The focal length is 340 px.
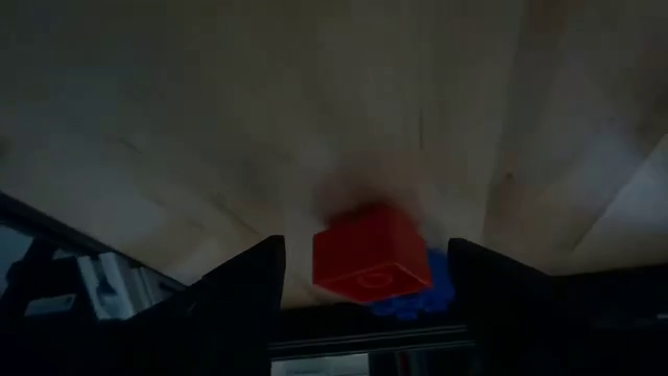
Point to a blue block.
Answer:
(438, 284)

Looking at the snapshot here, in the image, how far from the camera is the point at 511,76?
0.077m

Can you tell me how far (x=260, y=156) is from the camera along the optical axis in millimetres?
99

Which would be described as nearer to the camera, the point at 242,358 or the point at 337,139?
the point at 242,358

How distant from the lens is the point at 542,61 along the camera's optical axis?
74 millimetres

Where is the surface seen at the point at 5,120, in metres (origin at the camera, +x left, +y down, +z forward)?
(0.084, -0.018, 0.085)

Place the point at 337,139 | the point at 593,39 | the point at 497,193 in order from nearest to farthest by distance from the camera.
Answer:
the point at 593,39 → the point at 337,139 → the point at 497,193

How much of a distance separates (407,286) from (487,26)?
0.290 feet

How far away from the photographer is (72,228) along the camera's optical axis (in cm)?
13.4

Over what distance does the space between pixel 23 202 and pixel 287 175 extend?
0.094 metres

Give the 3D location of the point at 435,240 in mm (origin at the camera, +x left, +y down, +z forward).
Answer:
(-43, 22, 149)

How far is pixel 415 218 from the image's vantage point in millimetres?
132

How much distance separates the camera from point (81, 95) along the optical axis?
0.260ft

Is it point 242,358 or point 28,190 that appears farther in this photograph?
point 28,190

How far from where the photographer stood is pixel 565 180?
112 mm

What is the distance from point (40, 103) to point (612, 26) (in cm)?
12.8

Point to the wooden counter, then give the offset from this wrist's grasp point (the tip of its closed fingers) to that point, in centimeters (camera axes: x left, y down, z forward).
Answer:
(209, 115), offset (4.3, -3.7, -2.4)

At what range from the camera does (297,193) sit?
4.56 inches

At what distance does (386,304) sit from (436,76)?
0.102m

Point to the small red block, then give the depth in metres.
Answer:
(372, 254), 0.111 metres
